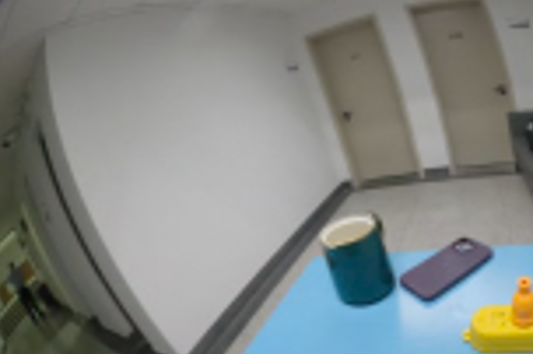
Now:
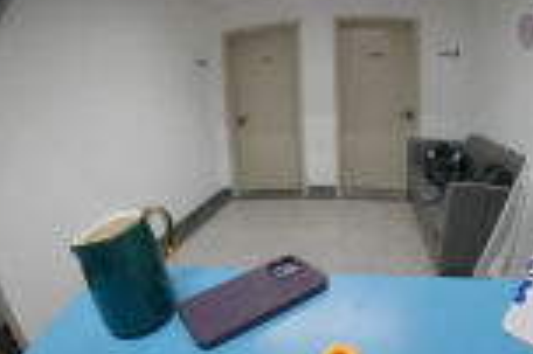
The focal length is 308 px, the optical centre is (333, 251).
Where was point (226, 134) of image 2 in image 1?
[334, 132]
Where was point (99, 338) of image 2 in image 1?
[340, 307]
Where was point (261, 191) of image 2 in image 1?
[377, 180]
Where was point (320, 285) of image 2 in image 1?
[488, 255]
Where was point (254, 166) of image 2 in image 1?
[368, 157]
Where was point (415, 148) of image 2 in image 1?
[515, 121]
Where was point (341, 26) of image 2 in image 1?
[415, 13]
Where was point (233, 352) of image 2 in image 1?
[447, 301]
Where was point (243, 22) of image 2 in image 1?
[322, 25]
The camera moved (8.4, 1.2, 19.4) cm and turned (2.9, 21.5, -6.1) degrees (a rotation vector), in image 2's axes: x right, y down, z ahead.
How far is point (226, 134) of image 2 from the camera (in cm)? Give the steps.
In image 1: (334, 132)
Lens distortion: too large to triangulate
Depth by eye ≈ 331.4 cm
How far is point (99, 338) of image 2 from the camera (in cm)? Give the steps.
In image 1: (340, 307)
Lens distortion: too large to triangulate
Depth by eye ≈ 26.1 cm
